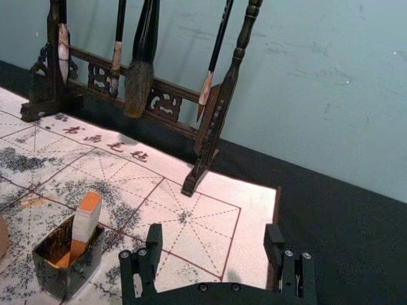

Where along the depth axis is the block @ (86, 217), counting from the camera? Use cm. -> Approx. 14.9cm
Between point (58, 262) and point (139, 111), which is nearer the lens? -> Point (58, 262)
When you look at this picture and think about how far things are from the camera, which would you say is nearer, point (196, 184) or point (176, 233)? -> Point (176, 233)
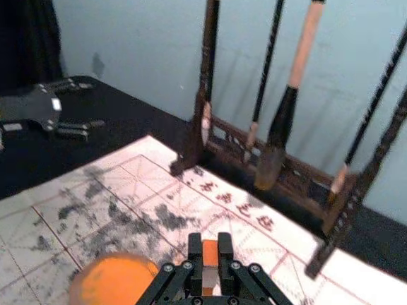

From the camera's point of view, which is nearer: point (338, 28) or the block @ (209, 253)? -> The block @ (209, 253)
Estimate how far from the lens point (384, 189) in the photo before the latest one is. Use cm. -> Approx. 41.2cm
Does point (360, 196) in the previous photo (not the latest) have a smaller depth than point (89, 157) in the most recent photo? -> Yes
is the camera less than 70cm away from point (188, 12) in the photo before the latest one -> Yes
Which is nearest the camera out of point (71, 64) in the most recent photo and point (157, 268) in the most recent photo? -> Point (157, 268) in the most recent photo
